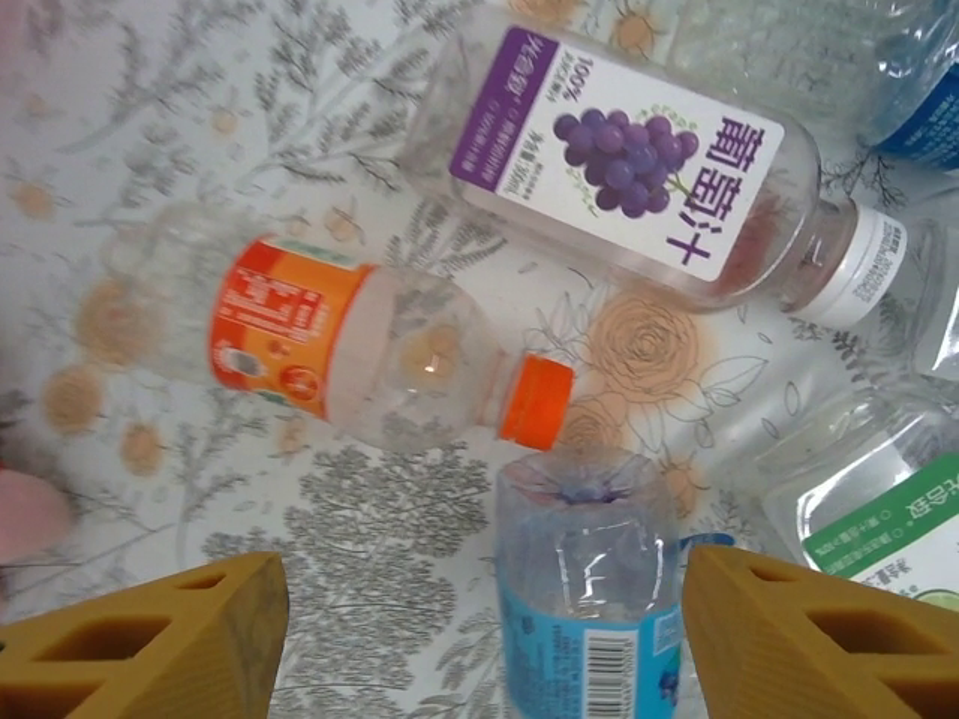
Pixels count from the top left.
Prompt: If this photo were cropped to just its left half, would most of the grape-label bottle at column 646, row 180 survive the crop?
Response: no

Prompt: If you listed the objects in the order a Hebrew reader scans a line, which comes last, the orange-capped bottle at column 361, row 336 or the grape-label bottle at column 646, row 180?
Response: the orange-capped bottle

